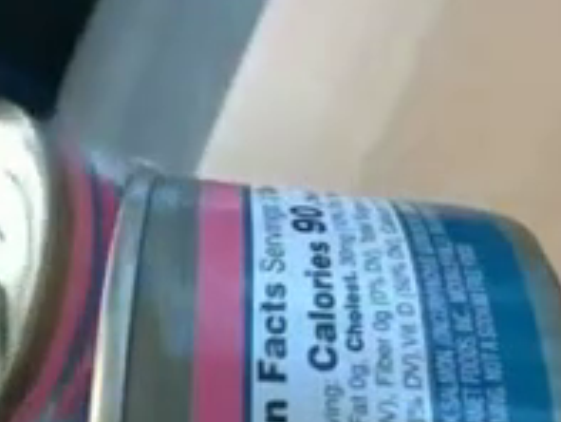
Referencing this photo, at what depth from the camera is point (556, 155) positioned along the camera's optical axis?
0.679ft

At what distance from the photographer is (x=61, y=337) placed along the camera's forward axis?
195mm

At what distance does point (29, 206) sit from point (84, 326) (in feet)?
0.10

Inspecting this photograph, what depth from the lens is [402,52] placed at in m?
0.25

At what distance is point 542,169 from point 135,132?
81.98 inches

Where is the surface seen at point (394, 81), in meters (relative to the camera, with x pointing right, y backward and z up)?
(0.029, -0.252, 0.033)

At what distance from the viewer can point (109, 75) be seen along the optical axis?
7.984 feet

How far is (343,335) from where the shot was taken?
82 mm

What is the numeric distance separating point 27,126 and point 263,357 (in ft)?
0.50

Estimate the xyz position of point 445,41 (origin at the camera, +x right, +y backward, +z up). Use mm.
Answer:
(41, -243, 42)

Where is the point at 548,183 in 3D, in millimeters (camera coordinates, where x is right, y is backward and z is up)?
(58, -206, 5)

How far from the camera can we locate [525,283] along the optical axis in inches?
3.63

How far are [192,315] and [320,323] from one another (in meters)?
0.01

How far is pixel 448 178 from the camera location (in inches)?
8.97

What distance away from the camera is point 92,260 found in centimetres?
20.1

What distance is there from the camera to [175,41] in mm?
2223

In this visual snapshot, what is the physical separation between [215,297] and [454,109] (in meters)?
0.16
